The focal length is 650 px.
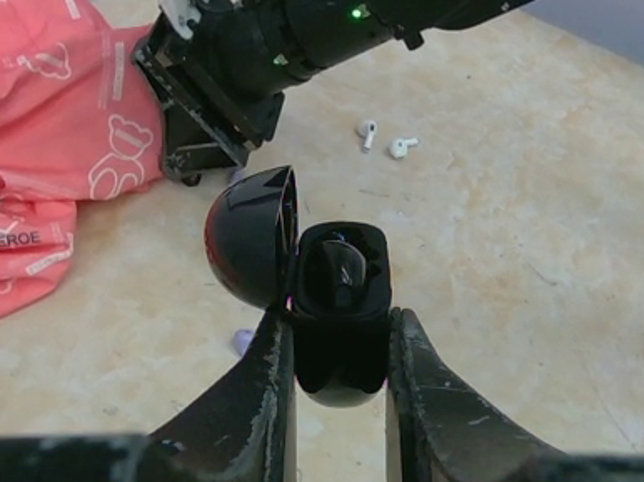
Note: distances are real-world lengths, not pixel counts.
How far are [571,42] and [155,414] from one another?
1.941 ft

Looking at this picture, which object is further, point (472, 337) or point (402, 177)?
point (402, 177)

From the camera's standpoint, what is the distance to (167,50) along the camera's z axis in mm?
374

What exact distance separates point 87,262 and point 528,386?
0.989 feet

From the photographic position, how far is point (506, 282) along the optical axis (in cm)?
46.7

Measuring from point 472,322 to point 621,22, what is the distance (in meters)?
0.48

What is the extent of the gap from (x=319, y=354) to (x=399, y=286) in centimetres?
33.6

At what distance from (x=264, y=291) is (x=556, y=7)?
29.72 inches

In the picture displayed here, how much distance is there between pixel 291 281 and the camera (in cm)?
12.7

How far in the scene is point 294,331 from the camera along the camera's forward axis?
0.410 ft

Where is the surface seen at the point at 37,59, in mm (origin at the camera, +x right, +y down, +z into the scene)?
(-189, -121, 438)

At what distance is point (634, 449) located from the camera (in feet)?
1.27

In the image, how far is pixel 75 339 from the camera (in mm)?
403

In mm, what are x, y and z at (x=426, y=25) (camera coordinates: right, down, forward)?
(52, -108, 324)

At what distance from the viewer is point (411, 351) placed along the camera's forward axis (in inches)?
4.52

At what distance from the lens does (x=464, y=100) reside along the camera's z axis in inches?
24.11

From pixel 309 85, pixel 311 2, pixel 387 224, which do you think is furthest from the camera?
pixel 309 85

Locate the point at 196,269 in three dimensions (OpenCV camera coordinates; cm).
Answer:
(-8.6, 1.9, 44.9)

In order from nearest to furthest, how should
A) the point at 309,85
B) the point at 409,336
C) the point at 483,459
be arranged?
the point at 483,459
the point at 409,336
the point at 309,85

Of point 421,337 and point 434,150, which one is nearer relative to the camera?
point 421,337

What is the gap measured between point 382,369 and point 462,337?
12.51 inches

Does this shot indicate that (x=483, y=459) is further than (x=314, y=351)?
No

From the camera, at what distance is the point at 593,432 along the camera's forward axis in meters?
0.39
